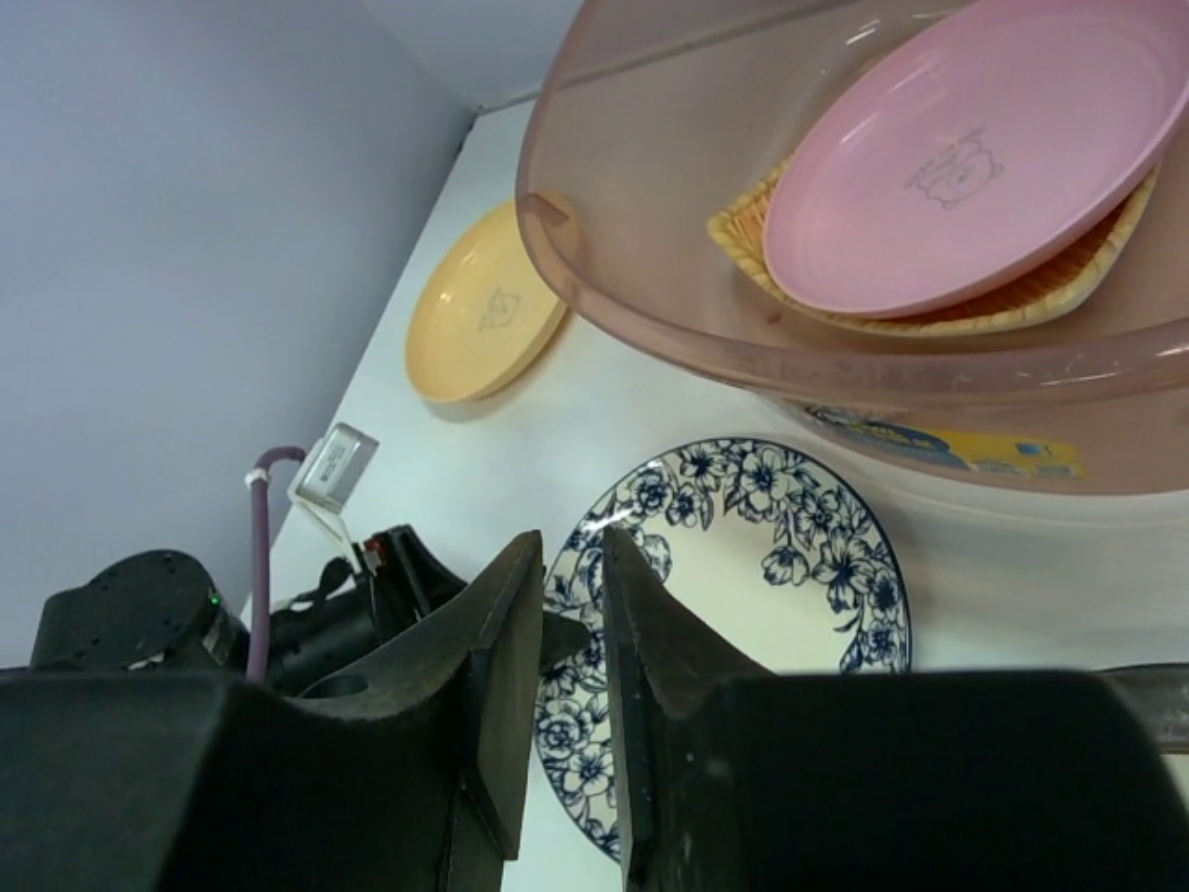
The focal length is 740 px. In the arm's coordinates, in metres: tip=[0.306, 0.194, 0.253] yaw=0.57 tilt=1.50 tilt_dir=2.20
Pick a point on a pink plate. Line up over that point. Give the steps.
Pink plate: at (976, 153)
Spot straight below the gripper: (929, 744)
Gap right in the image: about 0.102 m
Gap up in the image: about 0.232 m
Image right, in the arm's axes = (cos(yaw), sin(yaw)) = (cos(0.57), sin(0.57)) = (0.842, 0.540)
Image up, in the arm's axes = (-sin(yaw), cos(yaw)) = (-0.540, 0.842)
Move = gap right * image right + gap up * image up = 0.102 * (0.842, 0.540) + 0.232 * (-0.540, 0.842) = (-0.039, 0.250) m
Target = tip + move = (0.306, 0.194) + (-0.039, 0.250) = (0.267, 0.444) m
Distance to move = sqrt((-0.039)^2 + 0.250^2) = 0.253 m
Lined up before moving (within 0.02 m)? 0.253 >= 0.02, so no
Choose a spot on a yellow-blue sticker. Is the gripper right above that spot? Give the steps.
Yellow-blue sticker: at (985, 454)
Spot straight below the gripper: (929, 744)
Gap right in the image: about 0.062 m
Gap up in the image: about 0.075 m
Image right, in the arm's axes = (cos(yaw), sin(yaw)) = (cos(0.57), sin(0.57)) = (0.842, 0.540)
Image up, in the arm's axes = (-sin(yaw), cos(yaw)) = (-0.540, 0.842)
Move = gap right * image right + gap up * image up = 0.062 * (0.842, 0.540) + 0.075 * (-0.540, 0.842) = (0.012, 0.097) m
Target = tip + move = (0.306, 0.194) + (0.012, 0.097) = (0.318, 0.291) m
Distance to move = sqrt(0.012^2 + 0.097^2) = 0.098 m
Lined up (within 0.02 m)? 0.098 >= 0.02, so no
